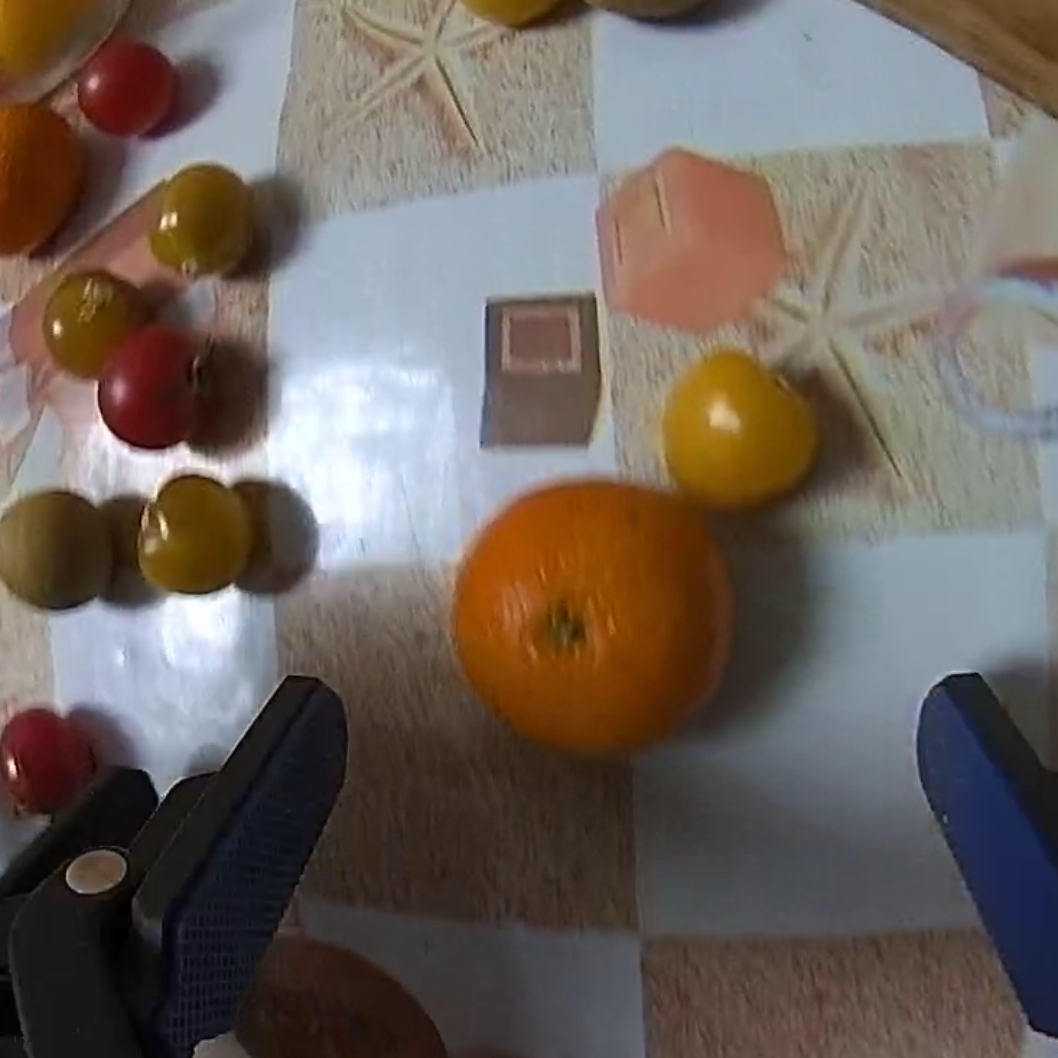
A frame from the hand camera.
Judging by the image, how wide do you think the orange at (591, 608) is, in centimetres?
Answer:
About 3.7 cm.
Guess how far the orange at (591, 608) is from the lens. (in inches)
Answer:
About 4.2 in.
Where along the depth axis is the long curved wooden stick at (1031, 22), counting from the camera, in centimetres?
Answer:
About 12.2 cm.
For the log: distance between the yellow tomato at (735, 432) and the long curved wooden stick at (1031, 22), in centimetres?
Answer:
About 8.5 cm.
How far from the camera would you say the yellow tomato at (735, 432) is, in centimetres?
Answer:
About 12.1 cm.
